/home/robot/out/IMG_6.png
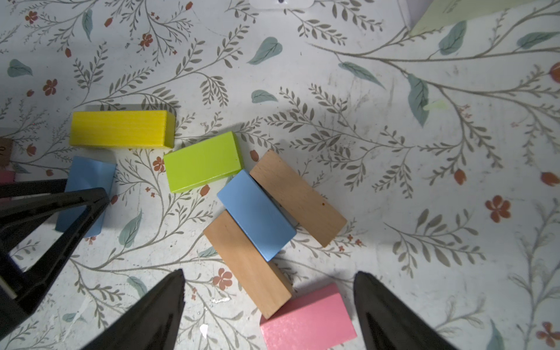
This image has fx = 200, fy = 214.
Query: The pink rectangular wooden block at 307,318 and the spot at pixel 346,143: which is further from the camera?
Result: the spot at pixel 346,143
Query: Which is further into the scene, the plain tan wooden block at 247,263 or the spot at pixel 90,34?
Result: the spot at pixel 90,34
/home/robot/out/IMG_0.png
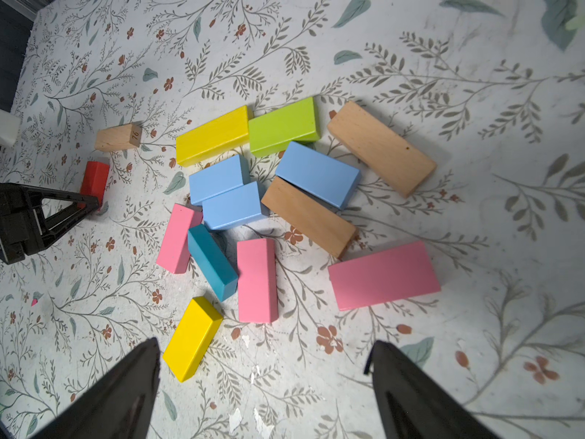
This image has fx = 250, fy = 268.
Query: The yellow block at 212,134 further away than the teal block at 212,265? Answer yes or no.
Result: yes
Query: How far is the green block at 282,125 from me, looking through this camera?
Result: 206 mm
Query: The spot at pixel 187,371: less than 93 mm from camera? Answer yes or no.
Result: no
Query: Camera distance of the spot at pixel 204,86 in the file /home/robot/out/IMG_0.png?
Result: 266 mm
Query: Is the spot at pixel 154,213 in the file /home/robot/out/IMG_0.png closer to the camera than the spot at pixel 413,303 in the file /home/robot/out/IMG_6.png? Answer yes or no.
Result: no
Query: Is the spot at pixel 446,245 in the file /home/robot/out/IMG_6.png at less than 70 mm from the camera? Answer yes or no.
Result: no
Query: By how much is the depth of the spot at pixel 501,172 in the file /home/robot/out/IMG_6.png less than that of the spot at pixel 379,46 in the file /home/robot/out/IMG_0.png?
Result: 58 mm
